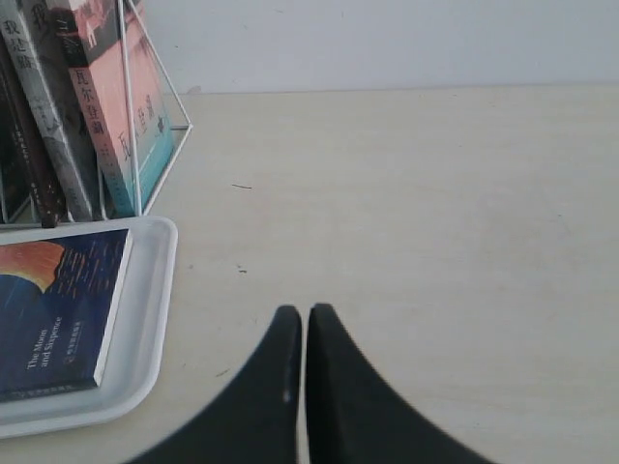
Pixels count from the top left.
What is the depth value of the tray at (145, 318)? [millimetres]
348 mm
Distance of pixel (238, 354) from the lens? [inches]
12.6 in
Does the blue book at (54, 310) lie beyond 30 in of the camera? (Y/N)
N
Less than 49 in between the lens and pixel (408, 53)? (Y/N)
Y
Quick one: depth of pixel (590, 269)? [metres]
0.367 m
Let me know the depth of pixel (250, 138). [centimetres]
56.2 cm
